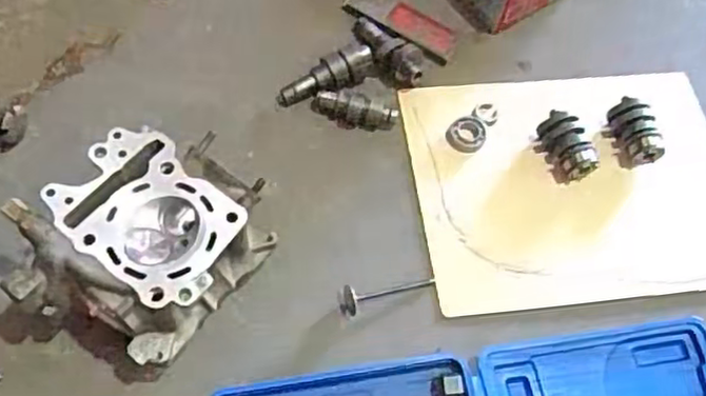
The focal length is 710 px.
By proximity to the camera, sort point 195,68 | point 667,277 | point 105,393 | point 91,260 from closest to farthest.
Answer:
point 91,260
point 105,393
point 667,277
point 195,68

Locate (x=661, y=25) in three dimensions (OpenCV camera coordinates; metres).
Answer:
(0.321, -0.179, 0.739)

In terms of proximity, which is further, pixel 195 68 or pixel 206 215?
pixel 195 68

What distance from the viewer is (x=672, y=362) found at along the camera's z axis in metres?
0.558

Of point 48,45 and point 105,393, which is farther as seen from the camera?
point 48,45

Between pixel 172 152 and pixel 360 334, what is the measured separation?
204 millimetres

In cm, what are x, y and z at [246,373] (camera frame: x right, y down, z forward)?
(-8.2, 13.4, 54.3)

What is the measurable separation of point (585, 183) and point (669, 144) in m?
0.084

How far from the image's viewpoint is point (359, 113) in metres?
0.643

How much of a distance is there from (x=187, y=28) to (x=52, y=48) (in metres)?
0.127

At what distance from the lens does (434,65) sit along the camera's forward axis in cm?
67.6

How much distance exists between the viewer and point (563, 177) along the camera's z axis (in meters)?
0.636

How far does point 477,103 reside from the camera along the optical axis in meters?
0.666

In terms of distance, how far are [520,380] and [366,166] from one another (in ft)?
0.730

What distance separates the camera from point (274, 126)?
64.9cm

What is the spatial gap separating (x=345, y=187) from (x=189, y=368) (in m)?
0.198

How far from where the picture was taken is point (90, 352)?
54.2cm

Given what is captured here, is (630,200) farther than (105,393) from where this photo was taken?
Yes

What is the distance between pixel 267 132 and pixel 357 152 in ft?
0.278

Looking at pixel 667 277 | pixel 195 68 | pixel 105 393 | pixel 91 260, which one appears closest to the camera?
pixel 91 260

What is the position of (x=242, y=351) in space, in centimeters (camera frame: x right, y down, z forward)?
(-8.6, 12.0, 55.5)

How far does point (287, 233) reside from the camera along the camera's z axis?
1.945 feet

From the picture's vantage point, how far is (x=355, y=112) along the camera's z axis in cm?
64.2
